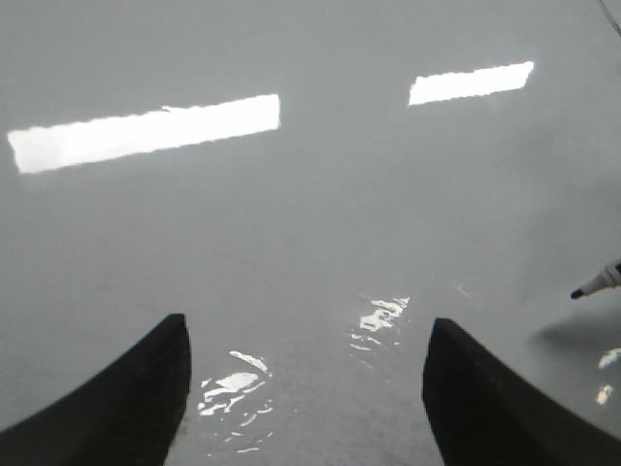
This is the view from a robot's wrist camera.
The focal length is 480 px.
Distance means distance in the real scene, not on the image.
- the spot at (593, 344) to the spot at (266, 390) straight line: 24.2 cm
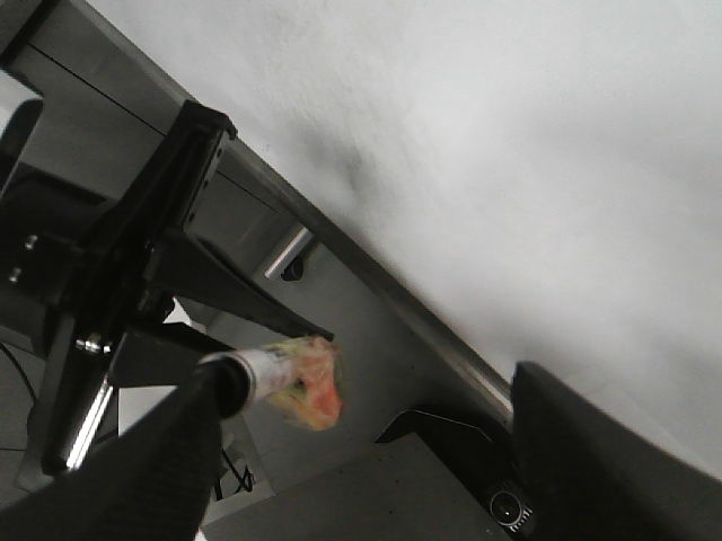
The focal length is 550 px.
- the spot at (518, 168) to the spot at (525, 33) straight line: 5.0 cm
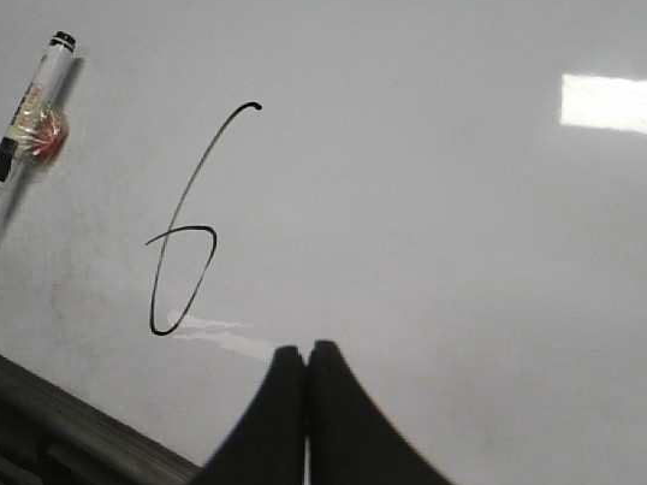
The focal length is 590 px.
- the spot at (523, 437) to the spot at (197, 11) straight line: 31.3 cm
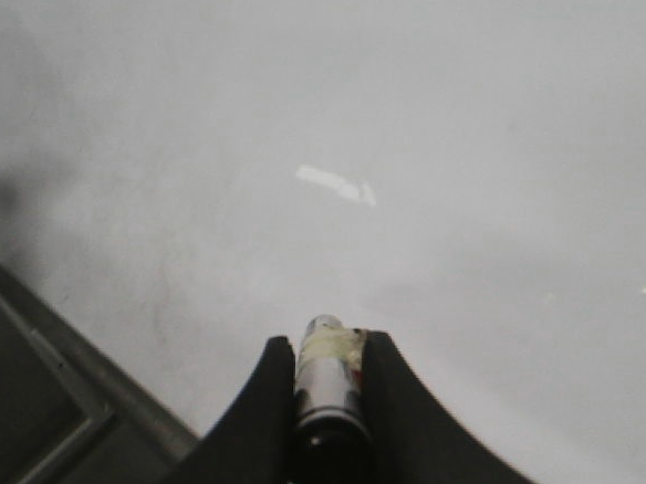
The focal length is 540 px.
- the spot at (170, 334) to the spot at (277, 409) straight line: 26.9 cm
